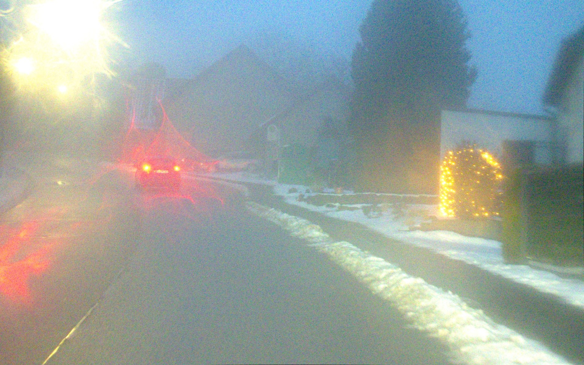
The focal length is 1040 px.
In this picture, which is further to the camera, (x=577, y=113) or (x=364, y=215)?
(x=577, y=113)

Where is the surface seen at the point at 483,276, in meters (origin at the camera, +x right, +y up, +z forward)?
(2.63, -1.32, 14.15)

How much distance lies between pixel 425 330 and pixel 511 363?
1749mm

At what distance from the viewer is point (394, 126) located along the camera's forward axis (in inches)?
1545

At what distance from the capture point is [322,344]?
29.8 ft

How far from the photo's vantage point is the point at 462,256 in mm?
17293

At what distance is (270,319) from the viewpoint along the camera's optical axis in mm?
10255

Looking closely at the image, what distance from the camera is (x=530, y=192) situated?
15.5m

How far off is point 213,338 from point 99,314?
184cm

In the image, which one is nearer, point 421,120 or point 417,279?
point 417,279

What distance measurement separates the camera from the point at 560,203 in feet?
50.4

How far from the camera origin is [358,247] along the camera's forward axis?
56.1ft

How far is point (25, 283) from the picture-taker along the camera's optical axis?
12.8 m

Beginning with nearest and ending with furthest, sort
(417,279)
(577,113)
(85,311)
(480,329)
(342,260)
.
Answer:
(480,329), (85,311), (417,279), (342,260), (577,113)

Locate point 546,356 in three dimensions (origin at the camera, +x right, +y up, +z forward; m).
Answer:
(1.95, -1.34, 7.93)

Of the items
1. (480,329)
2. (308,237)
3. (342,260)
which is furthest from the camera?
(308,237)

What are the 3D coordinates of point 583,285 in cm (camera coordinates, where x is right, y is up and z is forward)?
(354, -128, 1255)

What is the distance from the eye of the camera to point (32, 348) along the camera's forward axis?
8.61m

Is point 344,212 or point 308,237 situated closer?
point 308,237

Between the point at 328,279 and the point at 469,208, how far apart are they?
1043 cm

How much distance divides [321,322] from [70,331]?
2.41 m

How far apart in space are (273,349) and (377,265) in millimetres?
5732

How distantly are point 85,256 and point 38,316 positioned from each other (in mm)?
6145
